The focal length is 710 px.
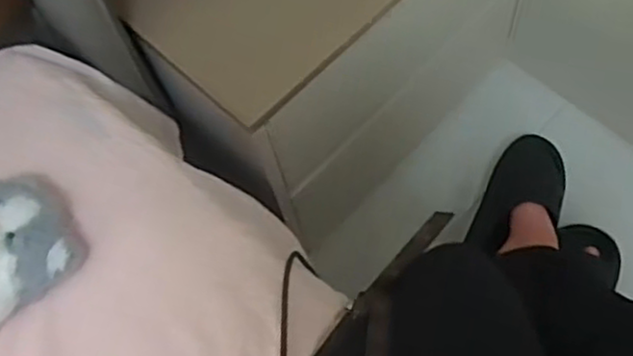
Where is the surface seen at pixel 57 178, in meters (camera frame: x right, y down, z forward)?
(-0.222, -0.002, 0.654)

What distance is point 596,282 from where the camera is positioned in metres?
1.020

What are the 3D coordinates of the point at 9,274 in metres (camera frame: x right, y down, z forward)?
(-0.228, 0.070, 0.576)

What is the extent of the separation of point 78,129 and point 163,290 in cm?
17.6

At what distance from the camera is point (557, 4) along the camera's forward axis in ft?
3.534

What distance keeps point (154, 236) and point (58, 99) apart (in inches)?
6.83

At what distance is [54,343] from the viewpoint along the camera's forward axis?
23.50 inches

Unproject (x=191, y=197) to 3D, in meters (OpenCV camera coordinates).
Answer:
(-0.105, 0.015, 0.642)

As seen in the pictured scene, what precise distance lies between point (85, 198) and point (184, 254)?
0.103 m

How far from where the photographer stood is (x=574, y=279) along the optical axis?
1027 mm

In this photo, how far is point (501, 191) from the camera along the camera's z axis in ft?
3.478

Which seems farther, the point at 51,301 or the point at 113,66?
the point at 113,66

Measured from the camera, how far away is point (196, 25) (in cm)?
84.5

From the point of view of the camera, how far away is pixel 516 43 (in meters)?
1.132

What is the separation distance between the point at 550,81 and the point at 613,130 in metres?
0.131

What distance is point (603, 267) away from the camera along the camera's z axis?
1.025 metres

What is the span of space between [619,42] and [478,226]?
0.373m

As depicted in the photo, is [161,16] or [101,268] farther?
[161,16]

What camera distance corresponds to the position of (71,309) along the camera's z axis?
0.607 m

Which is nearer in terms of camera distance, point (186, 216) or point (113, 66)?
point (186, 216)

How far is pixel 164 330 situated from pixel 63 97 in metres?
0.249
